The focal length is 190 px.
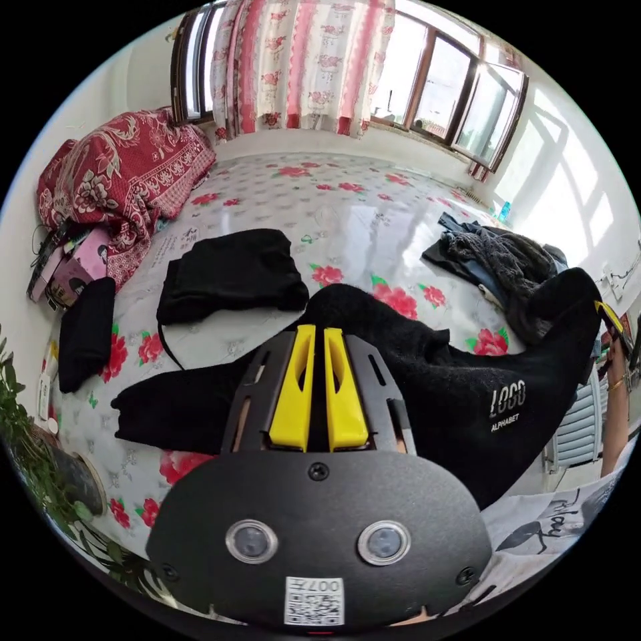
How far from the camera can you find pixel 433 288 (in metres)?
0.538

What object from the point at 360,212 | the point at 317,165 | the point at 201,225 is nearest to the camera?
the point at 201,225

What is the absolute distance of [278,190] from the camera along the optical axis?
0.790m

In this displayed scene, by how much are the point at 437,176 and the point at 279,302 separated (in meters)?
2.400

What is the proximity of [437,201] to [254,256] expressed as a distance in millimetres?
1355

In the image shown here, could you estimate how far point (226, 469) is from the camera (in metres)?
0.044

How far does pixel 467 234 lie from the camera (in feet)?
2.133

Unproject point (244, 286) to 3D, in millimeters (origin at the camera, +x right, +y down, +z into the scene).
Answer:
(-183, -90, 410)

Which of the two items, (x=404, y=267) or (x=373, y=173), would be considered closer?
(x=404, y=267)

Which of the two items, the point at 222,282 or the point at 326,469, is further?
the point at 222,282

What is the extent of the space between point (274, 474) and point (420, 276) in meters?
0.648

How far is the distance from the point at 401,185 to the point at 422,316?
1.213 m

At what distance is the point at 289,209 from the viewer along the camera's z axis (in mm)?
689

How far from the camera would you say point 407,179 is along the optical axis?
1.204m

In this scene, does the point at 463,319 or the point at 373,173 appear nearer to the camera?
the point at 463,319

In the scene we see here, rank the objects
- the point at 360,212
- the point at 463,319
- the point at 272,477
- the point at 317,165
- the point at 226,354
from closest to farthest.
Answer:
the point at 272,477
the point at 226,354
the point at 463,319
the point at 360,212
the point at 317,165

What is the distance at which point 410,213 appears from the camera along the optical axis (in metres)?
0.819

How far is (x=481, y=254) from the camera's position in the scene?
577mm

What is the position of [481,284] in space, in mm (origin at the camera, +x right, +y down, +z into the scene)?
(618, -161, 565)

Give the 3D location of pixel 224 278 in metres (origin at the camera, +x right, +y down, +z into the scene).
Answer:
(-0.244, -0.115, 0.415)

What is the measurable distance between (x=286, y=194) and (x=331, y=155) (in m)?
1.032

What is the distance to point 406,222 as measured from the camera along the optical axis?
751 millimetres

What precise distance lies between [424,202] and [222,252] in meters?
1.212
